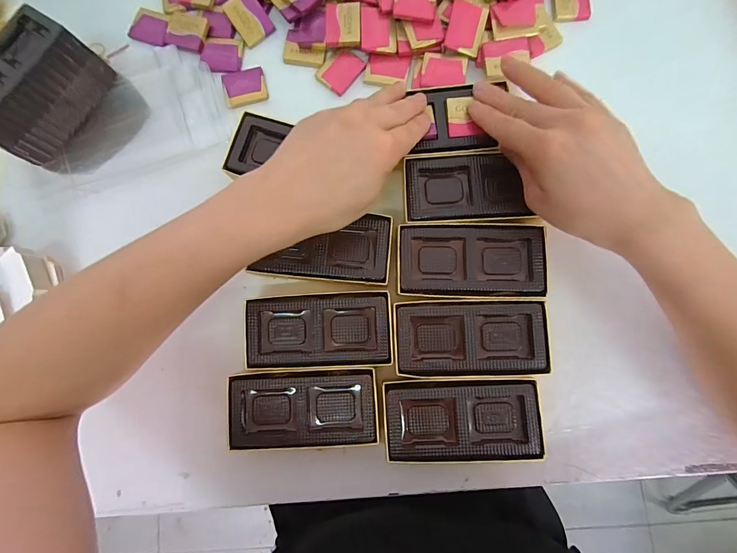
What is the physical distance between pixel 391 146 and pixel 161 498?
0.335 metres

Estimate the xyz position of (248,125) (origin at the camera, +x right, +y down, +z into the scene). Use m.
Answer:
(-0.102, -0.127, 0.287)

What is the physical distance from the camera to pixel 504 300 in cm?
26.3

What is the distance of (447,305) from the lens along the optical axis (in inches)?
10.52

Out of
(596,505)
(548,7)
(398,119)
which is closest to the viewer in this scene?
(398,119)

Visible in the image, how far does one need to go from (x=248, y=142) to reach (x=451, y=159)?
0.170 m

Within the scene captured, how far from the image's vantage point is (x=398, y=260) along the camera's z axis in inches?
10.46

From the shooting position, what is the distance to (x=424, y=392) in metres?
0.258

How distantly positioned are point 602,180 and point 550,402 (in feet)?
0.575

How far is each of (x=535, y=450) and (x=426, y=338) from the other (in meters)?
0.110

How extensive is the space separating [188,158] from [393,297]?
22.9 centimetres

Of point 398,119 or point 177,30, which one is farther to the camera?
point 177,30

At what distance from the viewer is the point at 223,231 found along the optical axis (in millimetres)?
195

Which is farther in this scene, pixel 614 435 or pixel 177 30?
pixel 177 30

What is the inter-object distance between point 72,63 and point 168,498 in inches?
14.77

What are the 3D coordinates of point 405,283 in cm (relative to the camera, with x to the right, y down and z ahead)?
(2.9, 0.6, 26.5)

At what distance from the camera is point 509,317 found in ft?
0.859

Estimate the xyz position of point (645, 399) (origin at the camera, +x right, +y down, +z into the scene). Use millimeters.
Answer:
(225, 100, 275)

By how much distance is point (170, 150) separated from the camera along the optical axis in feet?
1.037

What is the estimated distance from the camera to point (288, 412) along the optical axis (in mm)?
263

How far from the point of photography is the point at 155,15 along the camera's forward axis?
331mm

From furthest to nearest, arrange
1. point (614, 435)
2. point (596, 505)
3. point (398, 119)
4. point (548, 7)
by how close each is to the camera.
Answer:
point (596, 505), point (548, 7), point (614, 435), point (398, 119)

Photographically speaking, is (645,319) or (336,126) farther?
(645,319)
